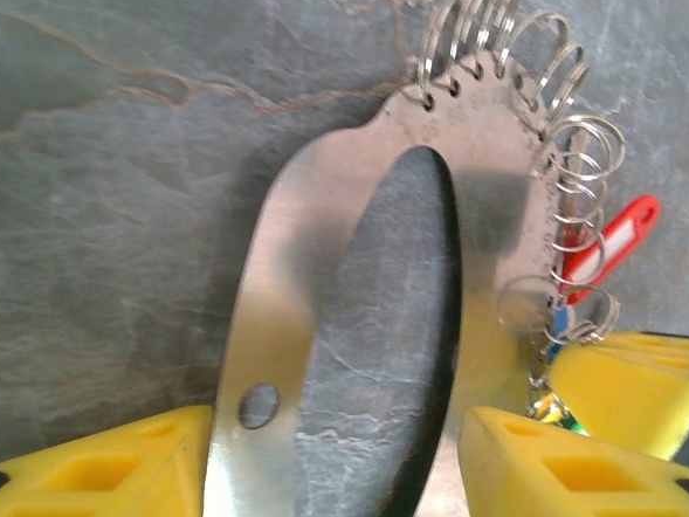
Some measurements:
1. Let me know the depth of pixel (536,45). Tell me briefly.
The depth is 134 mm.
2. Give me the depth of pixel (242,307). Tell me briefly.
It's 87 mm away.
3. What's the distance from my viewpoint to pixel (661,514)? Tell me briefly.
Around 59 mm.
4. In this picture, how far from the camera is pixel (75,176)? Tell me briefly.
Pixel (75,176) sits about 71 mm away.
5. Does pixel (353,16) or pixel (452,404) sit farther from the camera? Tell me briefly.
I'd go with pixel (452,404).
